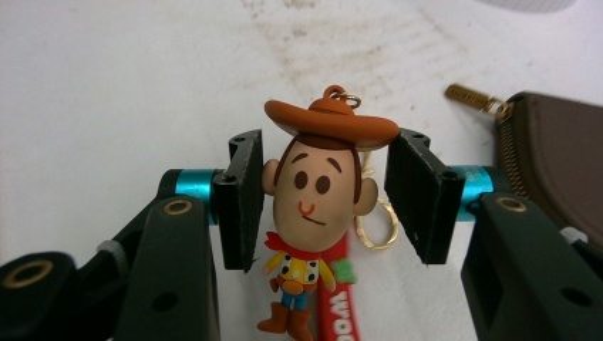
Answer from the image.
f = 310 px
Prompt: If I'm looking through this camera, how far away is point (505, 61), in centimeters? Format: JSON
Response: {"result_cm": 21}

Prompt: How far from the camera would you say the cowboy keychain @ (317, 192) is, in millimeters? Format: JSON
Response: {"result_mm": 86}

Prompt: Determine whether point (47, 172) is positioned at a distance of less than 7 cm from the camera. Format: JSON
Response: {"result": false}

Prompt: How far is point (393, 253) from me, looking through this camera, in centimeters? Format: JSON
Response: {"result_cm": 13}

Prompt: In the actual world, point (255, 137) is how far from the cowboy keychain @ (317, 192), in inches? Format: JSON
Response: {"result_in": 1}

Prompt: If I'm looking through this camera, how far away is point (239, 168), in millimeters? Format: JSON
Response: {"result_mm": 80}

